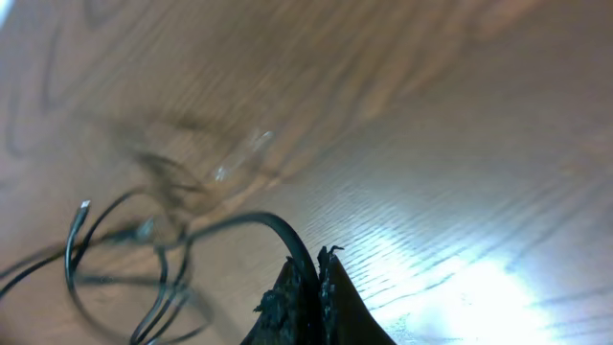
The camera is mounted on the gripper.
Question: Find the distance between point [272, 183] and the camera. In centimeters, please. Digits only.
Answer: 31.5

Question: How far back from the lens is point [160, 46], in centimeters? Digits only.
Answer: 31.3

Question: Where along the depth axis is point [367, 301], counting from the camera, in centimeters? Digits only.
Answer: 31.8

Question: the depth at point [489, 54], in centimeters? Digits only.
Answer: 23.1

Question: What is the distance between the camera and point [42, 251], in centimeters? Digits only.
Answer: 46.2

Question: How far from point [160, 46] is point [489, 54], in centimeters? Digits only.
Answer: 29.9

